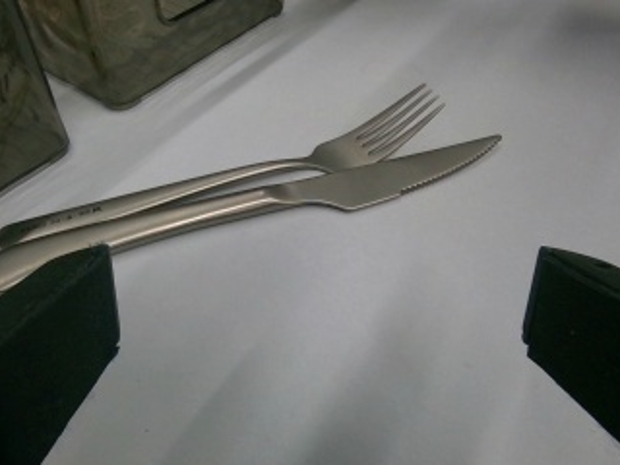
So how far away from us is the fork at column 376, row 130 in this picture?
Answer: 21.6 cm
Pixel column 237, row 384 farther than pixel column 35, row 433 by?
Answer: 6.6 cm
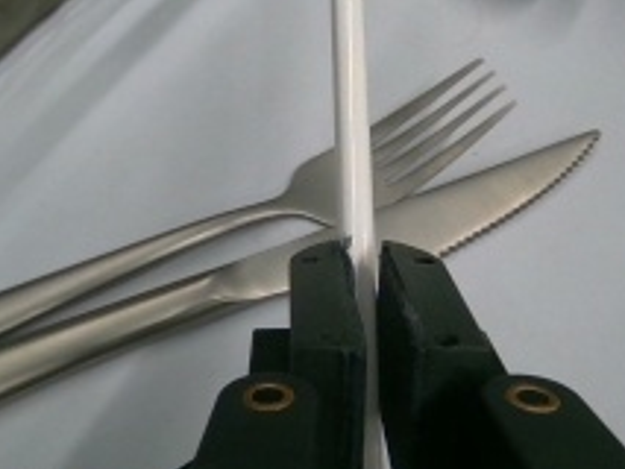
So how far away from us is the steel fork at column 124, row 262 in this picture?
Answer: 15.5 cm
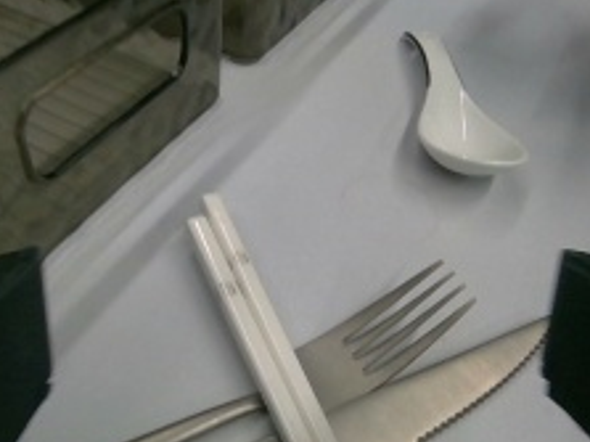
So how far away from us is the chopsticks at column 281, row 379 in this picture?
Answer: 17.1 cm
